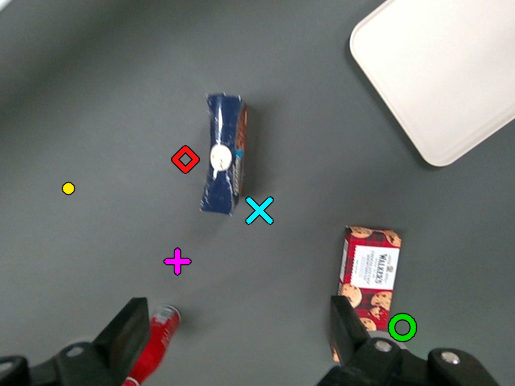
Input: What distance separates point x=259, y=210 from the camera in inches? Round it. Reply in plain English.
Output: Relative to the camera, point x=259, y=210 sits at a depth of 20 in.
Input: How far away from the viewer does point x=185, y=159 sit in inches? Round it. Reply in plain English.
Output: From the viewpoint of this photo, point x=185, y=159 is 19 in away.
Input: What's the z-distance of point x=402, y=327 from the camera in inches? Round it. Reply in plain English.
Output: The picture puts point x=402, y=327 at a depth of 21 in.
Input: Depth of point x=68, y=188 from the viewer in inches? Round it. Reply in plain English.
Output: From the lens, point x=68, y=188 is about 20 in away.
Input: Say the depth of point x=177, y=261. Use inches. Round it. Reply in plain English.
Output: The camera depth at point x=177, y=261 is 21 in.
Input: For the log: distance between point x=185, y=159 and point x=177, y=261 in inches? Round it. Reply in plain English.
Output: The straight-line distance between point x=185, y=159 and point x=177, y=261 is 7 in.
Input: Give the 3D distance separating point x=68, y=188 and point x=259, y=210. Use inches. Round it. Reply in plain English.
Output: A string stretched from point x=68, y=188 to point x=259, y=210 would measure 12 in.
